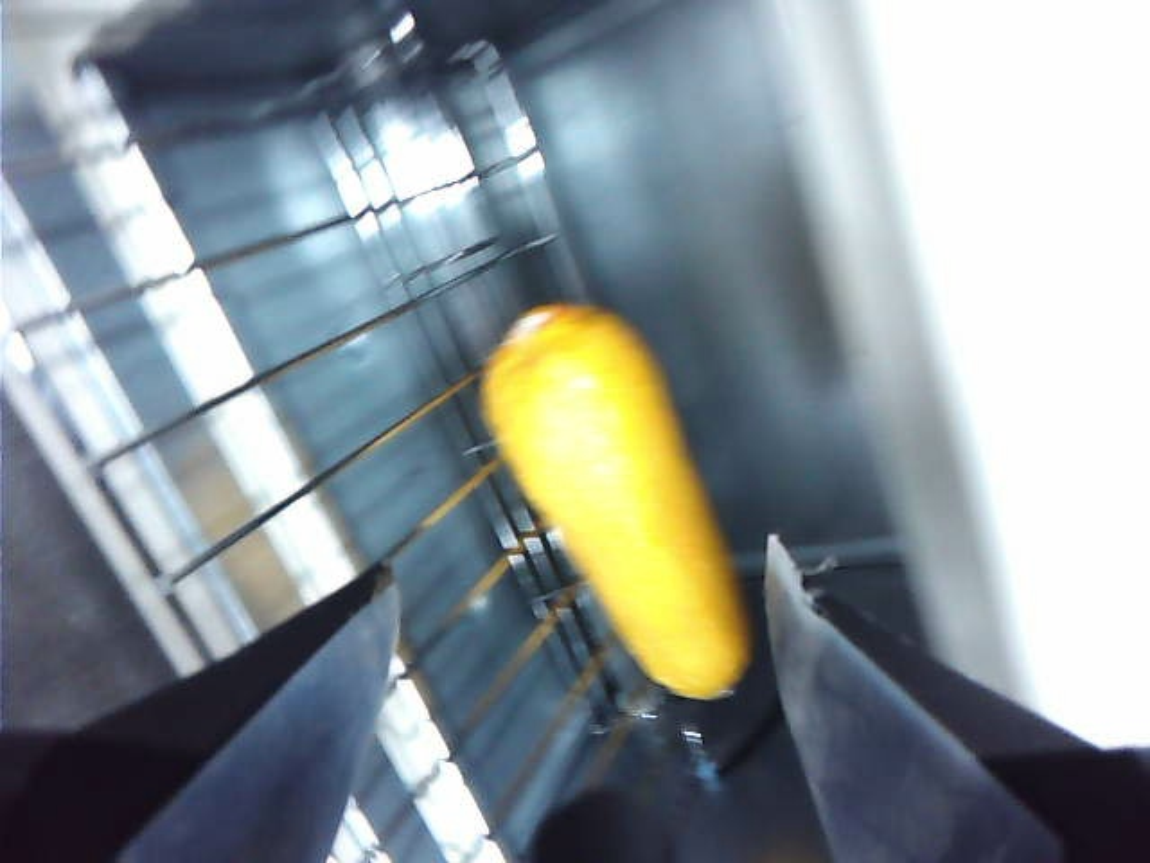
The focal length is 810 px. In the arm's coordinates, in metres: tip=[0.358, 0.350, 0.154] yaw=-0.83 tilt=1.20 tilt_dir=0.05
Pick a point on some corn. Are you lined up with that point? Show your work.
Corn: at (610, 495)
Spot straight below the gripper: (88, 651)
Gap right in the picture ≈ 0.063 m
Gap up in the picture ≈ 0.041 m
Picture right, in the arm's axes = (cos(yaw), sin(yaw)) = (cos(-0.83), sin(-0.83)) = (0.675, -0.738)
Picture up, in the arm's axes = (-sin(yaw), cos(yaw)) = (0.738, 0.675)
Move = gap right * picture right + gap up * picture up = 0.063 * (0.675, -0.738) + 0.041 * (0.738, 0.675) = (0.073, -0.019) m
Goal = tip + move = (0.358, 0.350) + (0.073, -0.019) = (0.431, 0.331) m
Length of the move = sqrt(0.073^2 + (-0.019)^2) = 0.075 m
Lined up (within 0.02 m)? 0.075 >= 0.02, so no
